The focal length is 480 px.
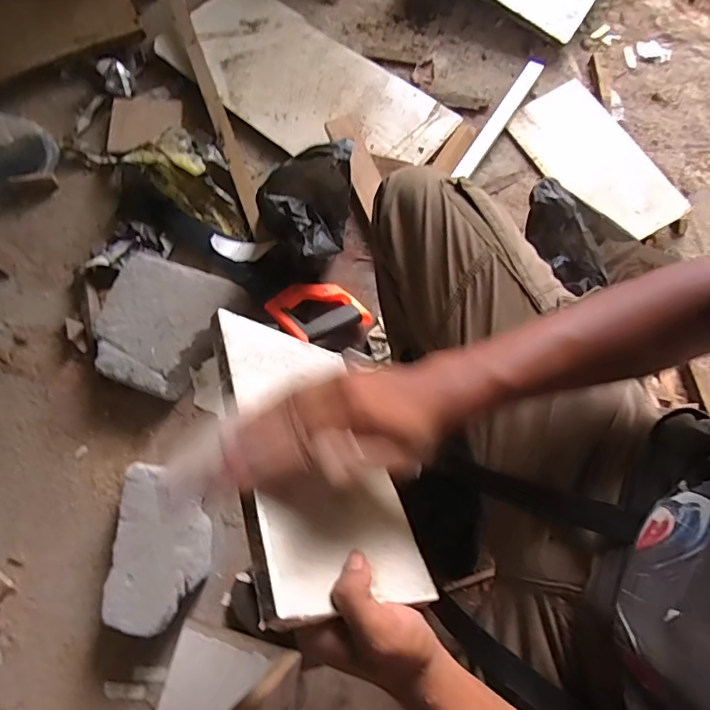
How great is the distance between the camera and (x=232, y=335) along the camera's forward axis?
1.321 feet

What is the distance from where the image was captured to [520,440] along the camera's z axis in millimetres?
489

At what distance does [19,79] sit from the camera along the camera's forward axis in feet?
2.961

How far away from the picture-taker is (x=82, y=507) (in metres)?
0.706

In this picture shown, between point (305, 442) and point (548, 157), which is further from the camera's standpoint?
point (548, 157)

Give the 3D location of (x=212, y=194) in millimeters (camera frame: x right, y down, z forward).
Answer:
(-247, -276, 828)

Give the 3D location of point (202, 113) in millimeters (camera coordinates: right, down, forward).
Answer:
(-282, -444, 883)

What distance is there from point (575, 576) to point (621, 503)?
67mm

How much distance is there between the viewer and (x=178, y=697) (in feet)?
2.066

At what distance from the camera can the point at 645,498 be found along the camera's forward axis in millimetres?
361

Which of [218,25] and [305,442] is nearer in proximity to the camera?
[305,442]

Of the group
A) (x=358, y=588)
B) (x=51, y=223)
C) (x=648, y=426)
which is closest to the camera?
(x=358, y=588)

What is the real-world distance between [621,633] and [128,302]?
0.710 m

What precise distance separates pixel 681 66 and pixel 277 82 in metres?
0.853

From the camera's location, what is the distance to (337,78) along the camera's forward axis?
921 millimetres

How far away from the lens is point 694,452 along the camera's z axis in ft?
1.212

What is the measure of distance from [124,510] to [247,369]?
15.82 inches

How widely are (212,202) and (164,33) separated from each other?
372mm

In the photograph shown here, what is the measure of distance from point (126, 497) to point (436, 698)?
1.661 ft

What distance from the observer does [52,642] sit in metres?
0.651

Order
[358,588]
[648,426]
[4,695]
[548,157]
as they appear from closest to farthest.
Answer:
[358,588] < [648,426] < [4,695] < [548,157]

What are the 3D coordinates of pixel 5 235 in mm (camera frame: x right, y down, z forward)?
(-600, -205, 811)

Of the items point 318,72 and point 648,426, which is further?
point 318,72
